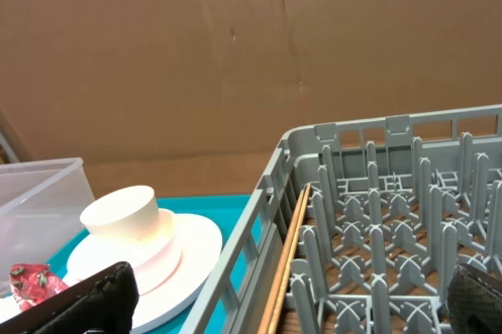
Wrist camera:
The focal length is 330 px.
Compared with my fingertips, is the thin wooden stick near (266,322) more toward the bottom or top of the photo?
bottom
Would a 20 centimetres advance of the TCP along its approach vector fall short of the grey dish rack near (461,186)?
yes
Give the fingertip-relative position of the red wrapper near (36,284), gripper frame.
26.4 centimetres to the left, 18.5 centimetres down, 17.8 centimetres forward
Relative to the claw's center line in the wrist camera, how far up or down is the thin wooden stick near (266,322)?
16.3 centimetres down
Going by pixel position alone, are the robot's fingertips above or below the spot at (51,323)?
above
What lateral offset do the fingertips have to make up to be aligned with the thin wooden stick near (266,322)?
2.1 centimetres to the left
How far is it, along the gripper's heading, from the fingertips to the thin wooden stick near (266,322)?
11.8 centimetres
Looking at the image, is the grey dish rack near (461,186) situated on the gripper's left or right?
right
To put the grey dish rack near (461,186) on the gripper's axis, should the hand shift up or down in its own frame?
down
